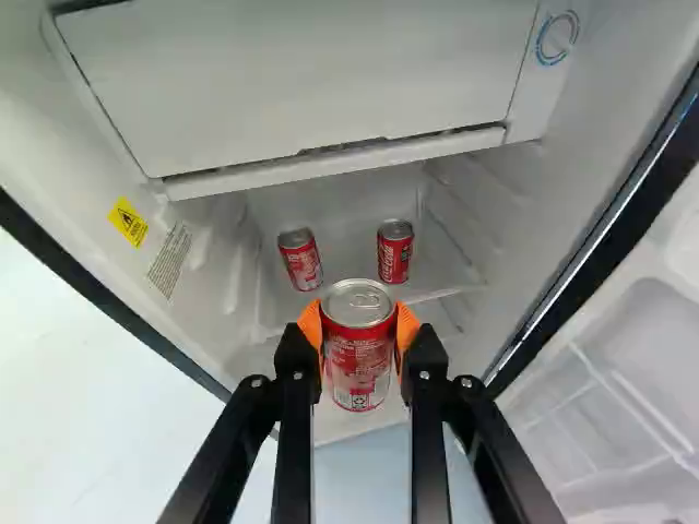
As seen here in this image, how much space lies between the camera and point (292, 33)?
0.572 feet

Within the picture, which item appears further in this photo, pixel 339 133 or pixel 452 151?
pixel 452 151

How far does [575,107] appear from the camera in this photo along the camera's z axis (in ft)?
0.782

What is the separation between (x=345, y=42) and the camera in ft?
0.605

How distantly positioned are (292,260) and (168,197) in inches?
7.22

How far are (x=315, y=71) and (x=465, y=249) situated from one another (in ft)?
1.243

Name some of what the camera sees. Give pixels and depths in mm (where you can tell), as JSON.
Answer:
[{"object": "yellow warning label", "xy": [129, 221], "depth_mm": 199}, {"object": "shelf", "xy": [443, 288]}]

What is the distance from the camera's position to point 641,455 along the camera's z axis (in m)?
0.211

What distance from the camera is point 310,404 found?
0.380 feet

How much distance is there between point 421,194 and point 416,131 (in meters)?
0.372

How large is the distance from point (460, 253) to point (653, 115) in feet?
1.044

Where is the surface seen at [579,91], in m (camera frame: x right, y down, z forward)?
(0.199, -0.164, 0.230)

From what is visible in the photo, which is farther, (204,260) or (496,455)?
(204,260)

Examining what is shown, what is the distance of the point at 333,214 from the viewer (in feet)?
1.952

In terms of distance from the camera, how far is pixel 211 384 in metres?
0.307

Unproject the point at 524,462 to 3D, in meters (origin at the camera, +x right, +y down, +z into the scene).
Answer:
(0.057, 0.067, 0.089)

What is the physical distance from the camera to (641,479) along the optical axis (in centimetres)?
21.5

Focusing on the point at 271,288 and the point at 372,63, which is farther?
the point at 271,288
